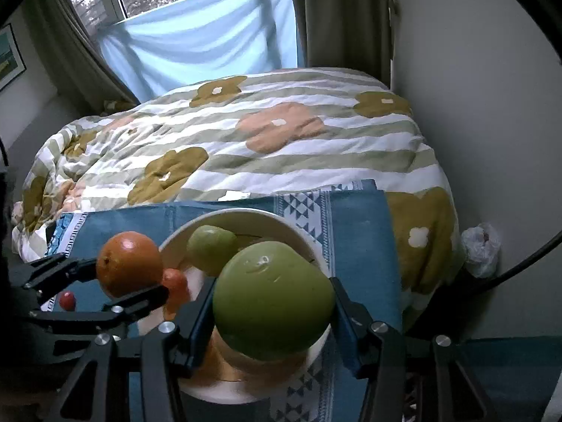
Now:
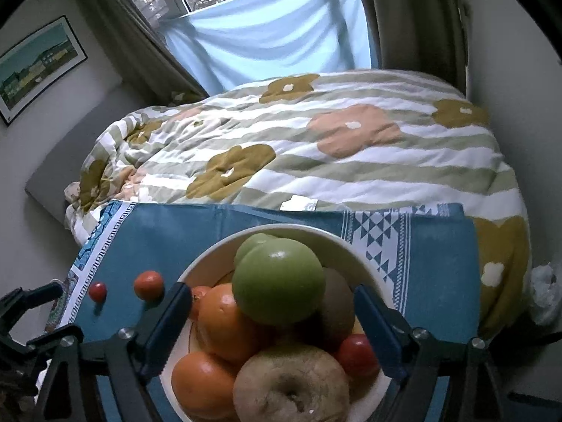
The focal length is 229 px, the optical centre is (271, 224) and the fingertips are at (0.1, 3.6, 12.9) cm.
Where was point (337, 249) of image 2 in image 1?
[274, 224]
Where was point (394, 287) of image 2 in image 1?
[322, 247]
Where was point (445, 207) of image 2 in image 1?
[359, 183]
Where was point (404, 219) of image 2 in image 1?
[324, 196]
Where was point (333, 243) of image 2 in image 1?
[271, 219]
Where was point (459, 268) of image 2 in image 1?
[375, 229]
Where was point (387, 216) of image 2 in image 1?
[310, 195]
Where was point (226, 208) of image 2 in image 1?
[175, 205]
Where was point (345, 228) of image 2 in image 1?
[277, 208]
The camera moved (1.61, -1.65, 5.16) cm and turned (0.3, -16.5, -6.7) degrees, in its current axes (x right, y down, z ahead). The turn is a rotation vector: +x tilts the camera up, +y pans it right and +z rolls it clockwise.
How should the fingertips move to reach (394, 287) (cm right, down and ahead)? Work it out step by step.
Same point in image 1: (322, 247)
Lens distortion: too large to triangulate
Estimated depth ≈ 16.9 cm
Right of the camera ≈ 10.5 cm
Down from the camera ≈ 5.4 cm
From the fingertips = (right, down, depth) - fingertips = (10.5, 5.4, 16.9) - (0.1, 3.6, 12.9) = (10.4, 1.8, 4.0) cm
Is that point where the fingertips would close? no
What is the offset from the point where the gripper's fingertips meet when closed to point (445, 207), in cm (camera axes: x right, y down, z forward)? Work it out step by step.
Same point in image 1: (359, 183)
Lens distortion: too large to triangulate
Estimated depth ≈ 19.1 cm
Right of the camera ≈ 18.5 cm
Down from the camera ≈ -1.8 cm
From the fingertips = (right, down, depth) - fingertips = (18.5, -1.8, 19.1) - (0.1, 3.6, 12.9) = (18.4, -5.4, 6.2) cm
Is that point where the fingertips would close? no
